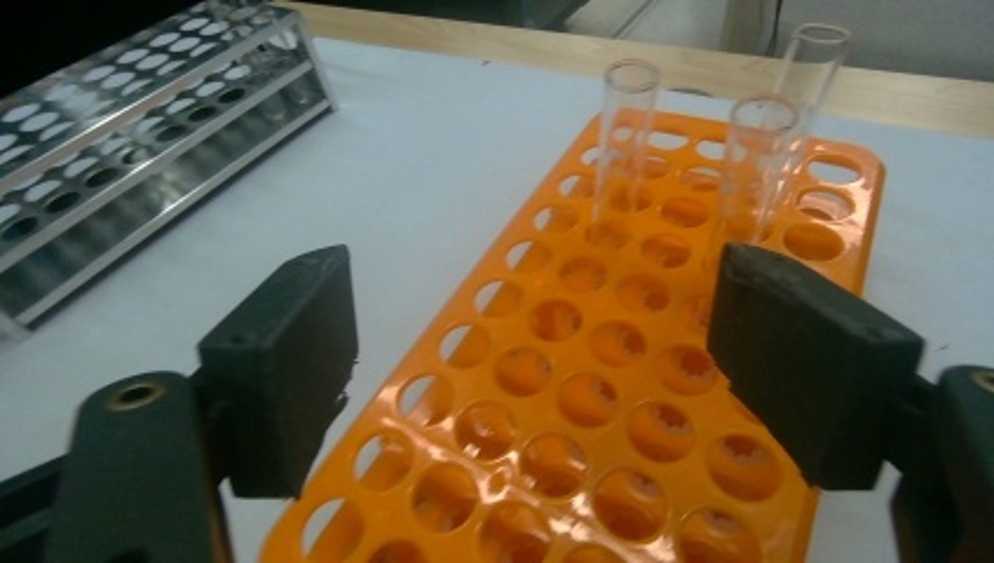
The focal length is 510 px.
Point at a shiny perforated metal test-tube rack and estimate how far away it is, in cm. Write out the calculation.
Location: (130, 132)
Opposite edges: (70, 68), (176, 214)
Size in the image = sqrt((176 - 70)**2 + (214 - 68)**2) = 180 px
Real size ~ 11.2 cm
Distance = focal length * real size / size in the image = 510 * 11.2 / 180 = 31.7 cm
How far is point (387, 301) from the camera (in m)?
0.255
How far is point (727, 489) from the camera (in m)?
0.132
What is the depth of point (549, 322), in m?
0.177
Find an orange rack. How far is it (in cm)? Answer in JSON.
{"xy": [554, 439], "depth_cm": 14.7}
